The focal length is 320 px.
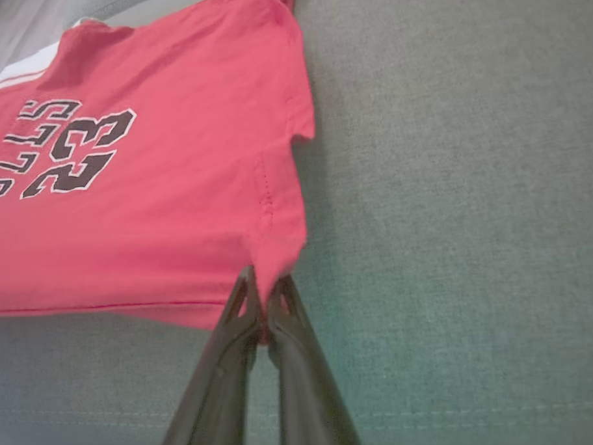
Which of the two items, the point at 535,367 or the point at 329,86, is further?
the point at 329,86

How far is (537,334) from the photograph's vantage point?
0.14 meters

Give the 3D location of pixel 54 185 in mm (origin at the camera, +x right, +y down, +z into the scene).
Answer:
(-177, -28, 217)

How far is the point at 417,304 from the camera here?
158 millimetres

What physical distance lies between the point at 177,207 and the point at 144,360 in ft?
0.31

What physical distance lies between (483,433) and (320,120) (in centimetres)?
18.2

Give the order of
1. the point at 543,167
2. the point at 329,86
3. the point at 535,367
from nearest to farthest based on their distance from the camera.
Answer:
the point at 535,367 < the point at 543,167 < the point at 329,86

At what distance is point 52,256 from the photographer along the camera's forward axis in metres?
0.16

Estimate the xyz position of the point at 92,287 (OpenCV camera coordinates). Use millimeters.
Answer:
(-102, 32, 147)

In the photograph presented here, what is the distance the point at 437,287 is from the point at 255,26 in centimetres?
22.8

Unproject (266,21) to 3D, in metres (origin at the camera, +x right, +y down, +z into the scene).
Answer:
(-0.024, -0.154, 0.255)

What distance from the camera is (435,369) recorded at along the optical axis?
5.81 inches

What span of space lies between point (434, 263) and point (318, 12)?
0.21 meters

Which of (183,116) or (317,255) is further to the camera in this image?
(183,116)

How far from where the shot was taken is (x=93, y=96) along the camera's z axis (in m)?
0.27

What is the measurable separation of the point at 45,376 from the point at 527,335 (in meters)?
0.28

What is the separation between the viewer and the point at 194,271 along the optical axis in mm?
145

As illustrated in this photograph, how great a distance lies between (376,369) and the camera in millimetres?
153

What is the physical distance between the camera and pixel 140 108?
24.1 cm

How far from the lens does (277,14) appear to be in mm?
249

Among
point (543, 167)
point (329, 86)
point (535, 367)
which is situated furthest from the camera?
point (329, 86)

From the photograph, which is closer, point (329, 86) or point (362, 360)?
point (362, 360)

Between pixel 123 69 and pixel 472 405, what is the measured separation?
13.54 inches
